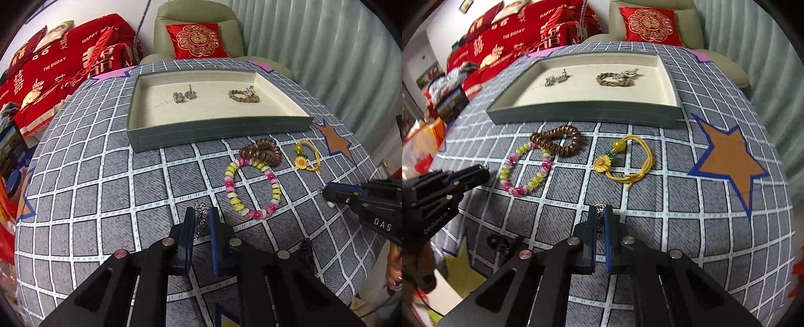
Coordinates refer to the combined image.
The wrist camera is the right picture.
Does the checked woven desk near (691, 226) sit beyond the 30 centimetres mark from the camera?
a) Yes
b) No
Answer: b
Depth reading at the spot at (678, 230)?
a) 11.7 centimetres
b) 3.6 centimetres
c) 6.5 centimetres
Answer: a
The spot at (561, 127): more than 20 centimetres from the lens or not?
a) No
b) Yes
Answer: a
please estimate depth for the spot at (675, 154)
a) 15.4 centimetres
b) 7.1 centimetres
Answer: a
If I'm looking through this camera, how far away is the spot at (532, 242)?
a) 12.5 centimetres
b) 59.1 centimetres
c) 27.2 centimetres
Answer: a
Need depth of the spot at (713, 90) from the camera.
a) 6.2 centimetres
b) 14.6 centimetres
c) 9.5 centimetres
d) 22.5 centimetres
Answer: d
Judging by depth only, is the spot at (616, 261) nearer to the viewer than the spot at (552, 184)?
a) No
b) Yes
Answer: b
Distance from the checked woven desk near (691, 226) to the spot at (713, 90)?
a) 100.4 centimetres
b) 185.3 centimetres
c) 54.4 centimetres
d) 29.5 centimetres
Answer: d
